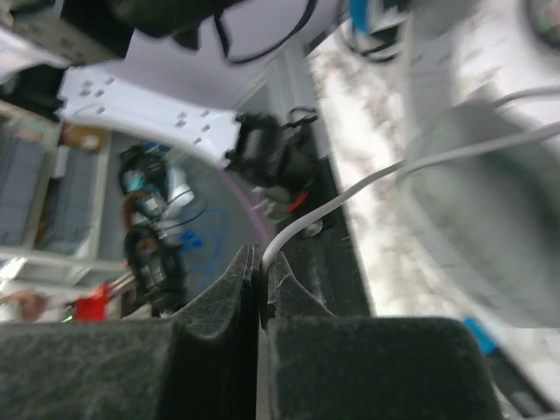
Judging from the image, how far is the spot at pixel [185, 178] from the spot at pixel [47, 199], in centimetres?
Roughly 149 centimetres in a straight line.
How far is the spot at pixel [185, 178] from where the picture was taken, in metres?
0.83 metres.
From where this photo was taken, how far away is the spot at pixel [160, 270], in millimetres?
Close to 669 millimetres.
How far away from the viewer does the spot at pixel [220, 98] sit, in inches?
The camera is 30 inches from the spot at pixel [220, 98].
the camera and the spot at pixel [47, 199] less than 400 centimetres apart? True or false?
true
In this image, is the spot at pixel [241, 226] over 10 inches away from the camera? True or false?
true
